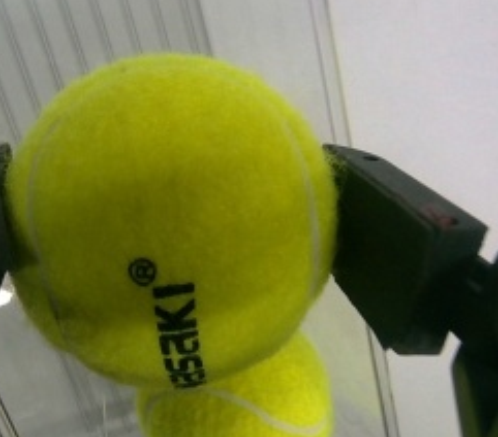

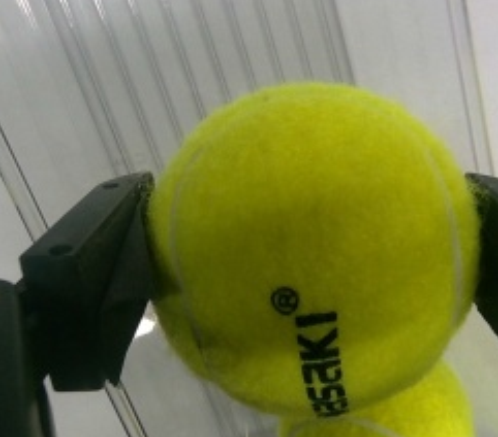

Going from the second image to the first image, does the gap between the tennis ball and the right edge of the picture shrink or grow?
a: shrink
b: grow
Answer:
b
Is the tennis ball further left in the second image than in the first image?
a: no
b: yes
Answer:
a
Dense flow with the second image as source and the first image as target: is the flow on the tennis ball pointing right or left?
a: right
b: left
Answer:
b
